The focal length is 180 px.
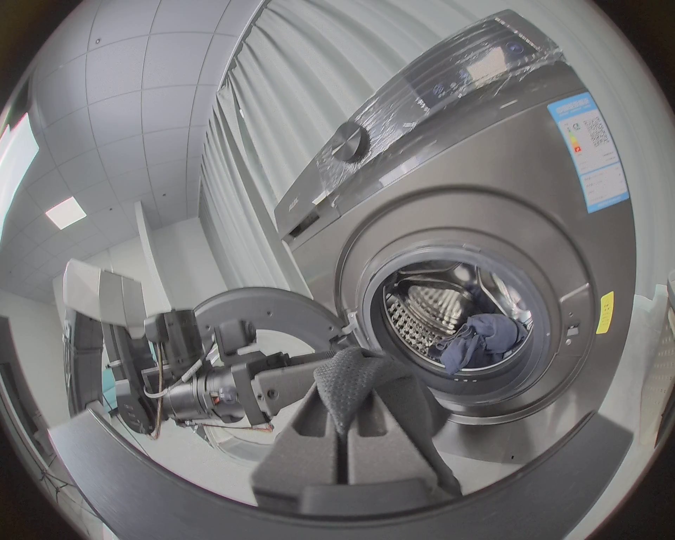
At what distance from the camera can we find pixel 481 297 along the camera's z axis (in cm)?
43.3

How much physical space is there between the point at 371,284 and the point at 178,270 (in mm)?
4104

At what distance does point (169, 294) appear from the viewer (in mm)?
2682

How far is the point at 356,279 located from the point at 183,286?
3.960 m

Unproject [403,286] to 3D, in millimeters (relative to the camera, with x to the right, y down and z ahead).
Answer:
(236, 60, 637)

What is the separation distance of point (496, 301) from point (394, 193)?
1.478 ft

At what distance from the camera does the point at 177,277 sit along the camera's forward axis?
2.839m

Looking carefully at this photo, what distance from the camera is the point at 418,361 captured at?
38.1 centimetres

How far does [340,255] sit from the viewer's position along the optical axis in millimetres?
334

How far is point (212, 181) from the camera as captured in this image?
199.7cm

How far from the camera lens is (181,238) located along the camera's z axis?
10.032 feet

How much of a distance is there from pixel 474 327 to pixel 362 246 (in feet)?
1.191

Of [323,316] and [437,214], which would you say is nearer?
[437,214]

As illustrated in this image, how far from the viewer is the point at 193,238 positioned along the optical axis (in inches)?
125.31

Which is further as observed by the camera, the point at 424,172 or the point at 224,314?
the point at 224,314

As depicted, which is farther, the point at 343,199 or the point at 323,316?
the point at 323,316

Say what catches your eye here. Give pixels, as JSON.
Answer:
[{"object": "cloth", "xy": [352, 372]}]

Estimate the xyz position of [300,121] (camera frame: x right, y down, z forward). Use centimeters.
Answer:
(-22.1, -87.0, 87.8)
